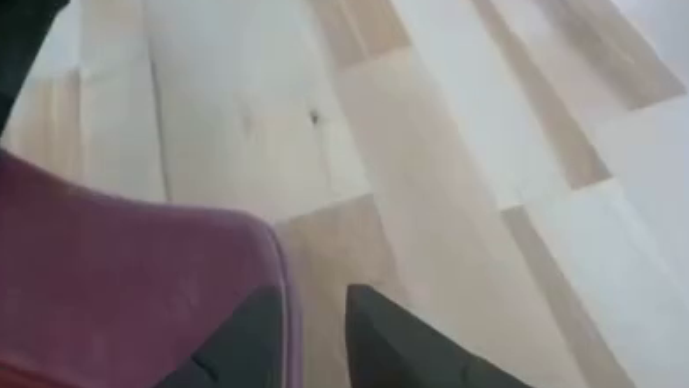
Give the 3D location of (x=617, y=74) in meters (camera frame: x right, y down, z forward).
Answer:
(0.114, -0.050, 0.260)

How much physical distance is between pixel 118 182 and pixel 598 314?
21.3 centimetres

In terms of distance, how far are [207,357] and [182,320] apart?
4.29 inches

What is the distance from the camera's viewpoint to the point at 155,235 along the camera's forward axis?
0.593 feet

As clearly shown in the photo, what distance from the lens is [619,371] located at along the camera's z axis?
197 mm

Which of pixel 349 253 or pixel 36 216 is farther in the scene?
pixel 349 253

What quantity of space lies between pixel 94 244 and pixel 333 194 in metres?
0.107

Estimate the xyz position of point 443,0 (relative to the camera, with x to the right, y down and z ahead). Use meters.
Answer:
(0.049, -0.098, 0.302)

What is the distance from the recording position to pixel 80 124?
11.74 inches

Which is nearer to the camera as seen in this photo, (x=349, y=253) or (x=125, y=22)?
(x=349, y=253)

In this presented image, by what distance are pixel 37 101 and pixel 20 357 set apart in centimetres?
20.3

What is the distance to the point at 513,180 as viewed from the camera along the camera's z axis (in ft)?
0.788

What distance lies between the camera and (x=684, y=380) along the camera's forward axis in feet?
0.633

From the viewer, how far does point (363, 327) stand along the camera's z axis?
9.1cm

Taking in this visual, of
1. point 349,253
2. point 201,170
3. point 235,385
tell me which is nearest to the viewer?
point 235,385

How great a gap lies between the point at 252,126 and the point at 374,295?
18.9 centimetres

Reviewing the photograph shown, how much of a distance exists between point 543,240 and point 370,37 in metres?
0.134

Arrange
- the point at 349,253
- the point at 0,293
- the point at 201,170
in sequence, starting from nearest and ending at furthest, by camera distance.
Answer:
the point at 0,293 → the point at 349,253 → the point at 201,170

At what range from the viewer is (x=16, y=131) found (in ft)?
0.997

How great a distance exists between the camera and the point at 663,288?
20.9cm

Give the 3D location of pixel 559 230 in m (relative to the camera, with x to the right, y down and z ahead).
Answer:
(0.079, 0.014, 0.226)

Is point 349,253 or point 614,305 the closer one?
point 614,305

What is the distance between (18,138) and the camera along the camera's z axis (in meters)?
0.300
